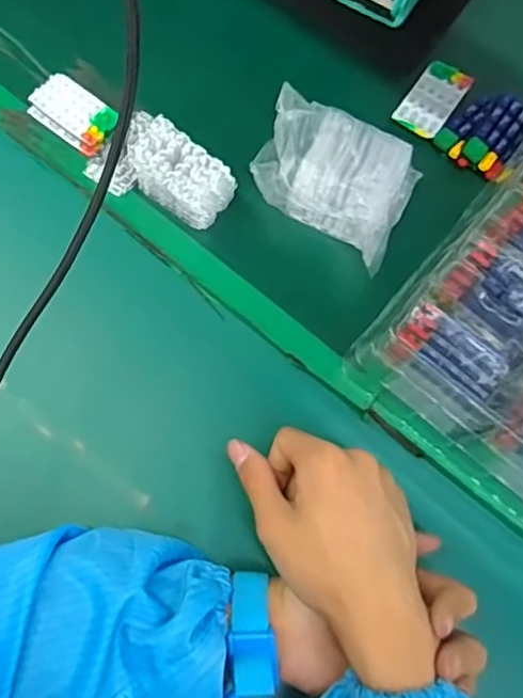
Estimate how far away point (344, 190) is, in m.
0.43
